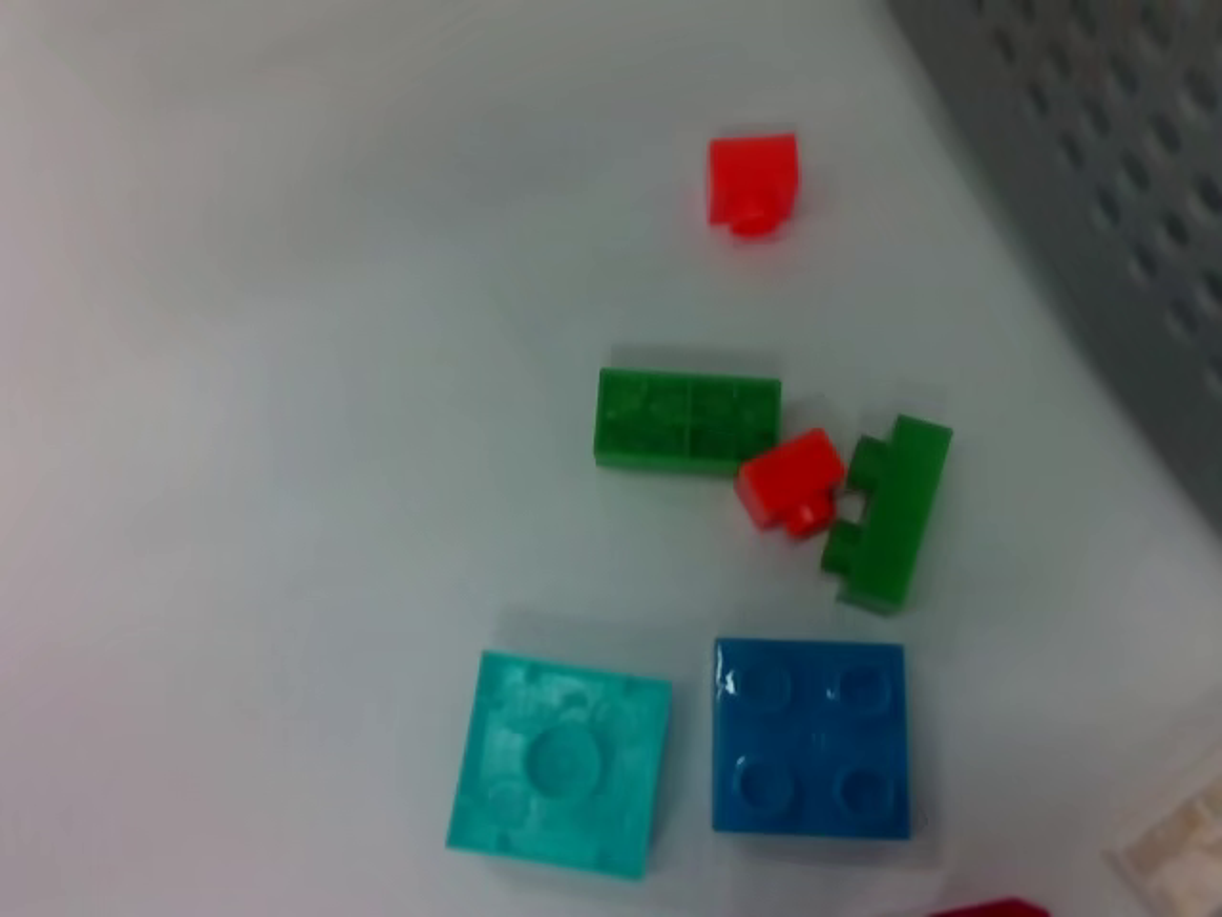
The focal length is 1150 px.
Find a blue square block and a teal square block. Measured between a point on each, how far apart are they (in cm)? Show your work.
Blue square block: at (808, 763), depth ≈ 18.5 cm
Teal square block: at (560, 763), depth ≈ 18.5 cm
Gap in the image plane ≈ 4.0 cm
Depth gap = 18.5 − 18.5 = 0.0 cm
Total distance = √(gap in the image plane² + depth gap²) = √(4.0² + 0.0²) = 4.0 cm
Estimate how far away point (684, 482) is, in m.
0.208
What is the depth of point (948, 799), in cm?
19.3
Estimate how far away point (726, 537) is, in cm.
20.5
